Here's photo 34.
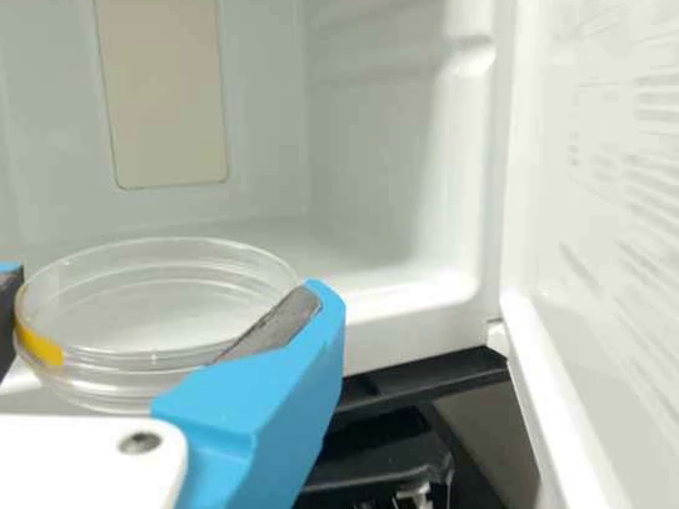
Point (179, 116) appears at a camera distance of 0.498 m.
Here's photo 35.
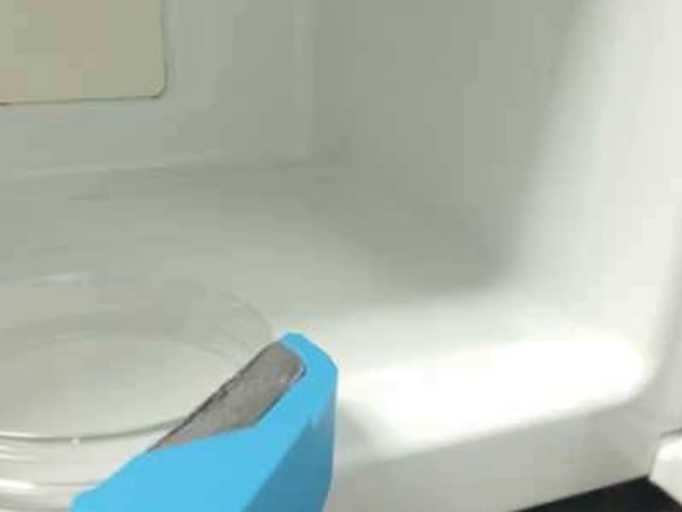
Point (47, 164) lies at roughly 0.400 m from the camera.
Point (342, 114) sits 0.405 m from the camera.
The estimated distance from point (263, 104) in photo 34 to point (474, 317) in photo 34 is 0.299 m.
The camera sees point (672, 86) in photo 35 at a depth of 0.202 m.
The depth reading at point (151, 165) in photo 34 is 0.501 m.
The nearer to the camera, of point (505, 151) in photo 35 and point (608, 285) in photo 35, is point (608, 285) in photo 35.
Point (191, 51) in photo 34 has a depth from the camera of 0.487 m.
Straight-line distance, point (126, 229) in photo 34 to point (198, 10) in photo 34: 0.202 m.
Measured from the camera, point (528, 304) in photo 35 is 0.262 m away.
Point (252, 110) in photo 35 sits 0.424 m from the camera.
